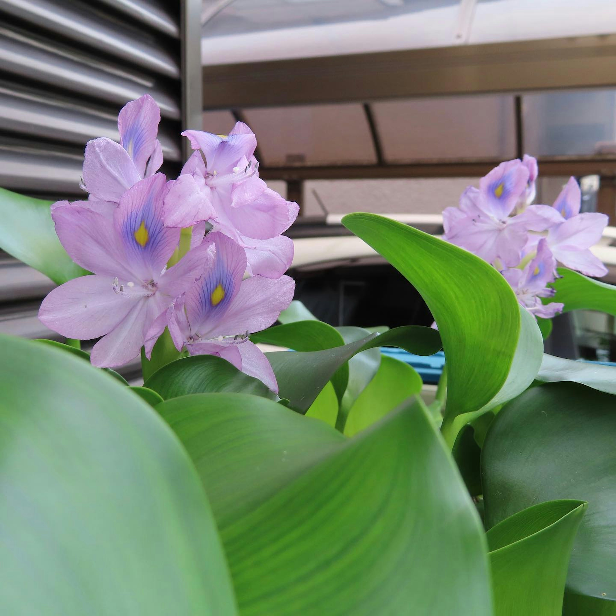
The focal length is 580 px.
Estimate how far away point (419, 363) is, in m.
1.001
